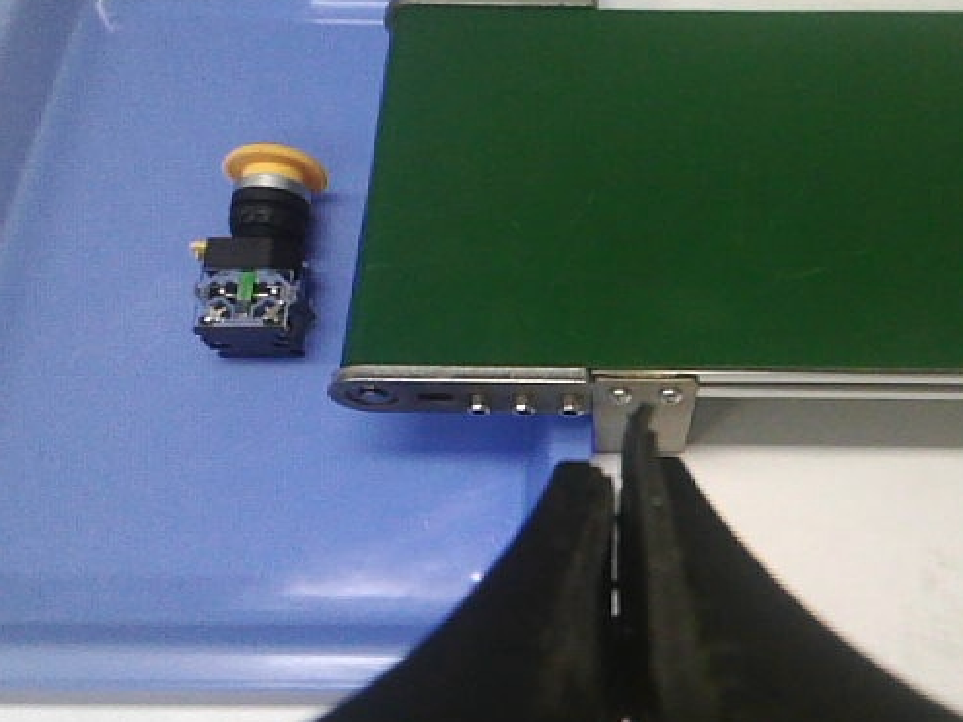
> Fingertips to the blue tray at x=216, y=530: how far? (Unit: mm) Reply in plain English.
The distance separating the blue tray from the fingertips is 248 millimeters.
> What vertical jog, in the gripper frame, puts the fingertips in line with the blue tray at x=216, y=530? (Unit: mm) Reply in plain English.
The up/down offset of the blue tray at x=216, y=530 from the tool axis, in the gripper's own frame, is 111 millimeters down.
